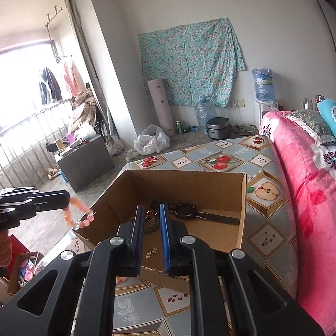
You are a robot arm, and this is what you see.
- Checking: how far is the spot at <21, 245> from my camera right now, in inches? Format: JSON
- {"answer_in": 30.3}
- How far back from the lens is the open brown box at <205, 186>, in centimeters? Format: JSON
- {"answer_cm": 35.8}
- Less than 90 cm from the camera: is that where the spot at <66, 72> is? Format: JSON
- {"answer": false}
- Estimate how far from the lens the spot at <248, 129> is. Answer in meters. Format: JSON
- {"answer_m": 1.852}
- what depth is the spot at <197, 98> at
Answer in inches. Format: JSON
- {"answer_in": 78.2}
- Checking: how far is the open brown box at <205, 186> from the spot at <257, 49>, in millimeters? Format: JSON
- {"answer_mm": 2021}
